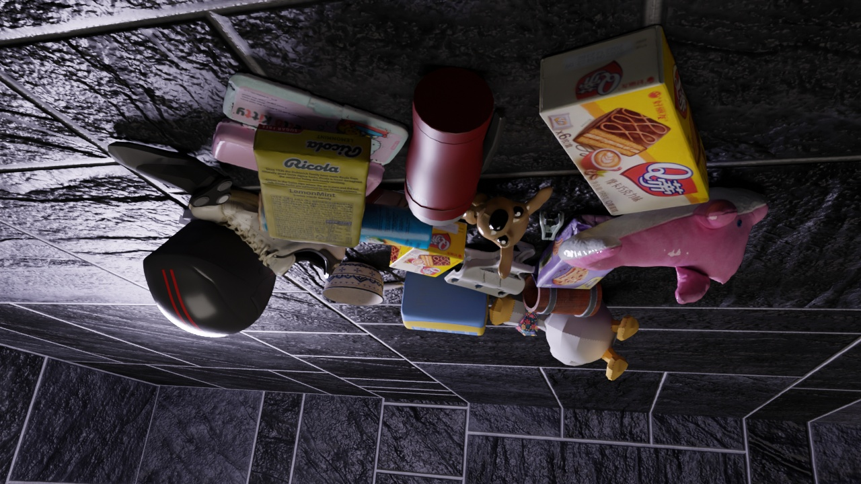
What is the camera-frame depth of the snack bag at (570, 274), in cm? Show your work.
Edge pixels: (535, 269), (611, 269)
Physical size across the view ~ 11.3 cm
Apparent size = 611 - 535 = 76 px
Focal length ~ 620 px
Depth = focal length * physical size / apparent size = 620 * 11.3 / 76 = 92.2 cm
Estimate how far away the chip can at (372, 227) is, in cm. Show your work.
Edge pixels: (260, 208), (432, 229)
Physical size across the view ~ 23.4 cm
Apparent size = sqrt((432 - 260)**2 + (229 - 208)**2) = 173 px
Depth = focal length * physical size / apparent size = 620 * 23.4 / 173 = 83.9 cm
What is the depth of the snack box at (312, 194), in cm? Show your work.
Edge pixels: (312, 130), (312, 243)
Physical size across the view ~ 13.1 cm
Apparent size = 243 - 130 = 113 px
Depth = focal length * physical size / apparent size = 620 * 13.1 / 113 = 71.9 cm
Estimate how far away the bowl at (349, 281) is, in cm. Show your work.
Edge pixels: (324, 285), (384, 285)
Physical size across the view ~ 11.2 cm
Apparent size = 384 - 324 = 60 px
Depth = focal length * physical size / apparent size = 620 * 11.2 / 60 = 115.7 cm
